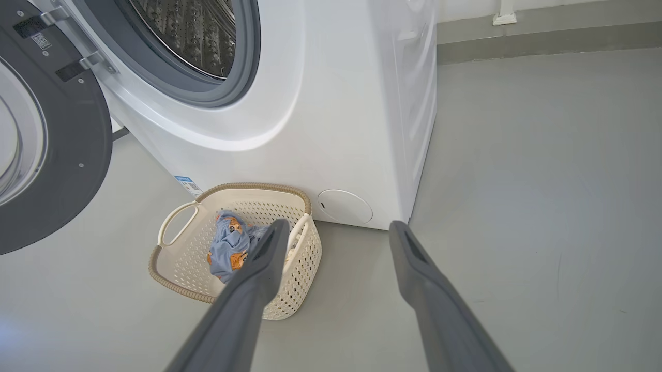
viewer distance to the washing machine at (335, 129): 13.0 inches
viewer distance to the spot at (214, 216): 21.4 inches
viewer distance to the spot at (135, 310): 20.6 inches
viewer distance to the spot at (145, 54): 16.3 inches
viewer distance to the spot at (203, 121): 17.6 inches
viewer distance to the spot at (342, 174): 15.3 inches
